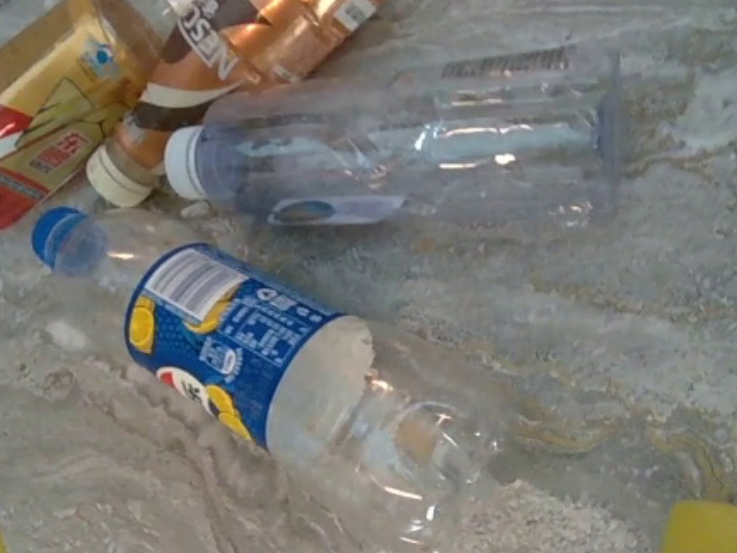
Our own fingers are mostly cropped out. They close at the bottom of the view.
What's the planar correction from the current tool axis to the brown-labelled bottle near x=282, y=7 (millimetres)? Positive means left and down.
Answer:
18, -61
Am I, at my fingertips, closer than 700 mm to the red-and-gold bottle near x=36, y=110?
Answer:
yes
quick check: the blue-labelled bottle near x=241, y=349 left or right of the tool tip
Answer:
left
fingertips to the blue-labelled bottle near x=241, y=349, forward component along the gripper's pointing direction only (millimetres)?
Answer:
123
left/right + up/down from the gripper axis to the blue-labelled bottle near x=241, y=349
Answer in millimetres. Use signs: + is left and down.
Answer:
29, 40
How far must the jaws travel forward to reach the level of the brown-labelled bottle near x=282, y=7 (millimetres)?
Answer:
217
